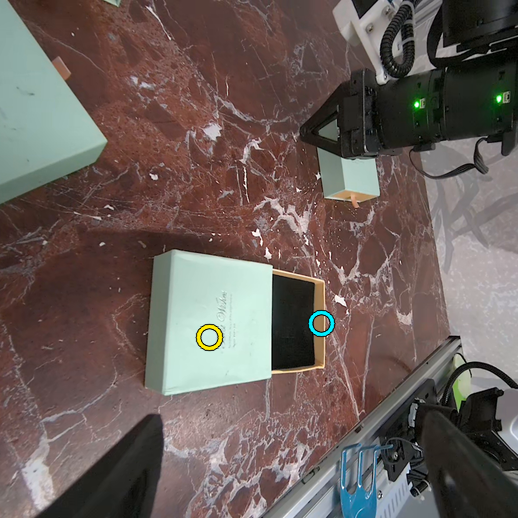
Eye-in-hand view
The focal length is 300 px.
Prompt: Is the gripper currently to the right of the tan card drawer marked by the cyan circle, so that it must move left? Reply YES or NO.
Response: NO

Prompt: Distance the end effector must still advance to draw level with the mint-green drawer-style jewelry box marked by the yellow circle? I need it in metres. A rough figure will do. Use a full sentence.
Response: The approach depth from the fingertips to the mint-green drawer-style jewelry box marked by the yellow circle is about 0.11 m.

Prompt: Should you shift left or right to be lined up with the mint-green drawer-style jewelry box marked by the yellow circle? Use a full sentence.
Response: To line up with the mint-green drawer-style jewelry box marked by the yellow circle, the gripper must shift left.

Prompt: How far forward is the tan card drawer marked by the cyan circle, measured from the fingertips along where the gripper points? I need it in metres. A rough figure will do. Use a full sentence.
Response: The along-axis distance from the fingertips to the tan card drawer marked by the cyan circle works out to 0.19 m.

